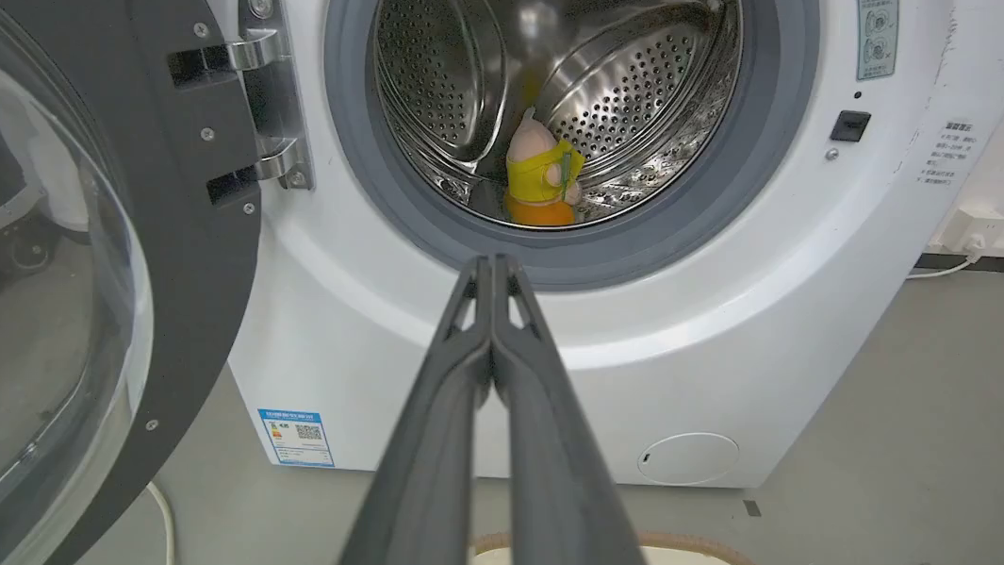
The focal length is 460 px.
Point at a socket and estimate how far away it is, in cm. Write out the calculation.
Pixel: (982, 223)
Edges: (959, 252), (985, 209)
Span in pixels = sqrt((985 - 959)^2 + (252 - 209)^2) = 50 px
True span ≈ 10.4 cm
Depth = focal length * true span / span in pixels = 460 * 10.4 / 50 = 95.7 cm
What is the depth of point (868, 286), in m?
0.379
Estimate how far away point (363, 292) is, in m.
0.419
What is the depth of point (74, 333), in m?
0.248
